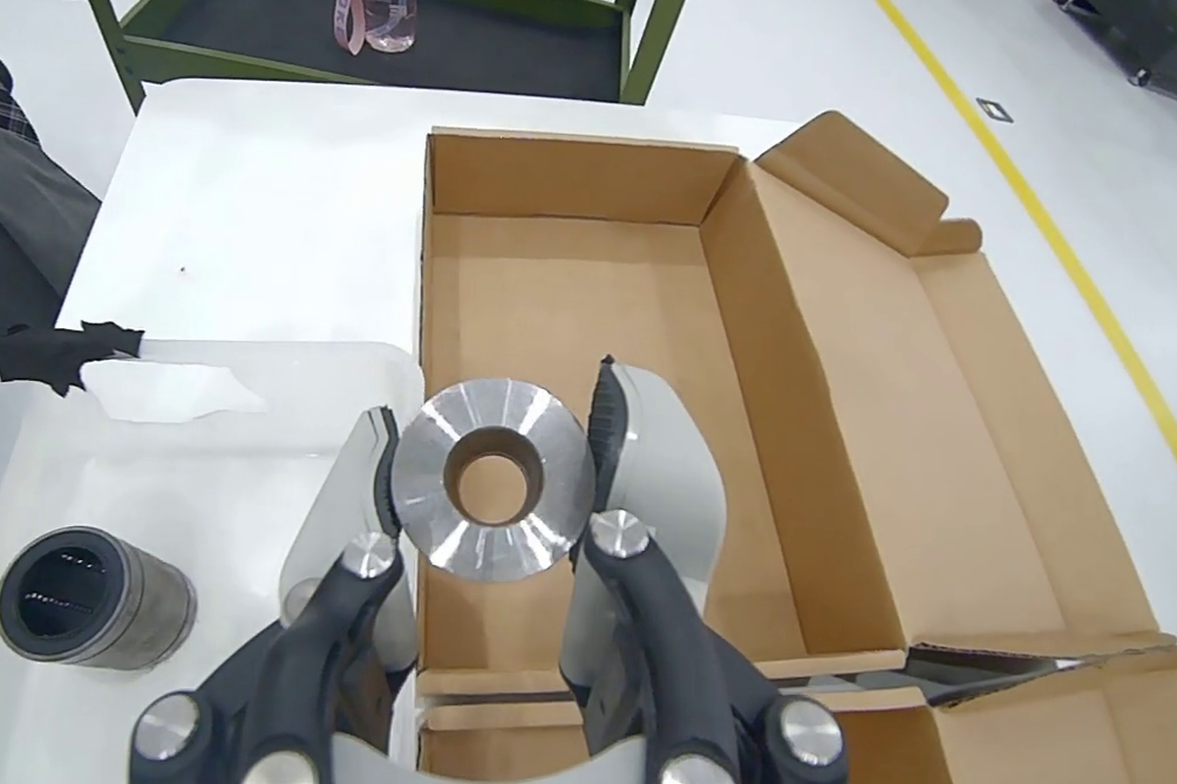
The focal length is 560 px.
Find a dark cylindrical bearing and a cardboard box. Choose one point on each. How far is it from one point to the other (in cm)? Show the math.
Dark cylindrical bearing: pixel (88, 568), depth: about 23.3 cm
Cardboard box: pixel (911, 486), depth: about 29.0 cm
Gap in the image plane: about 39.4 cm
Depth gap = 29.0 - 23.3 = 5.7 cm
Distance = sqrt(gap in the image plane^2 + depth gap^2) = sqrt(39.4^2 + 5.7^2) = 39.8 cm
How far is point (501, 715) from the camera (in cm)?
20.7
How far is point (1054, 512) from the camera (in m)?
0.35
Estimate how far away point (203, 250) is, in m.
0.37
